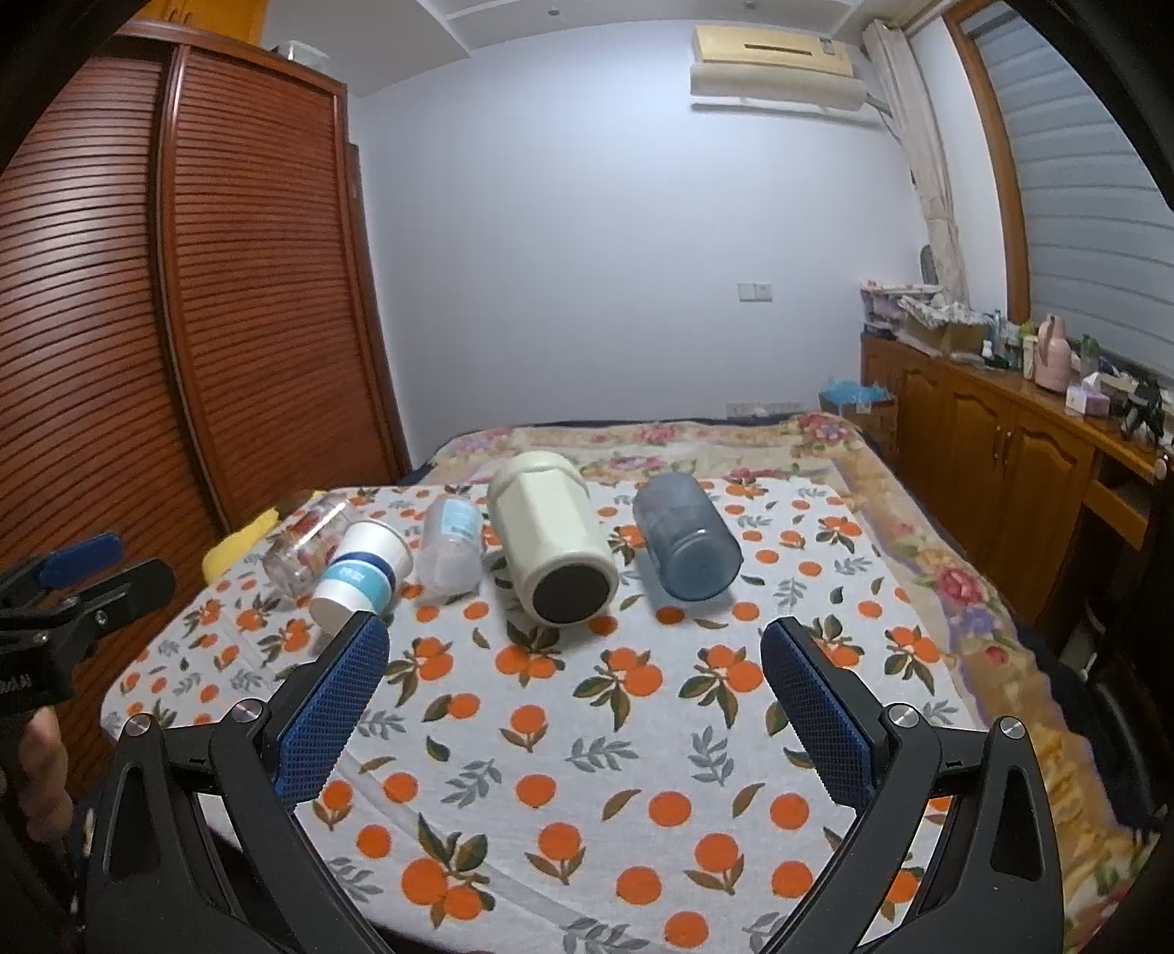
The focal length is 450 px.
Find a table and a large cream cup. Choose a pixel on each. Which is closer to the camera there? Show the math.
Table: at (588, 771), depth ≈ 20.7 cm
Large cream cup: at (551, 536), depth ≈ 29.8 cm
Comparison: 20.7 < 29.8
Answer: table
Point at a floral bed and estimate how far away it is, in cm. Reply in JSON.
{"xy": [660, 441], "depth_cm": 138.8}
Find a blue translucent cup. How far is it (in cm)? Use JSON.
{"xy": [685, 536], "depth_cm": 31.0}
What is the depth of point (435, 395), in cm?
244.3
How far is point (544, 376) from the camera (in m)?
2.310
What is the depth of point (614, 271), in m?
2.028
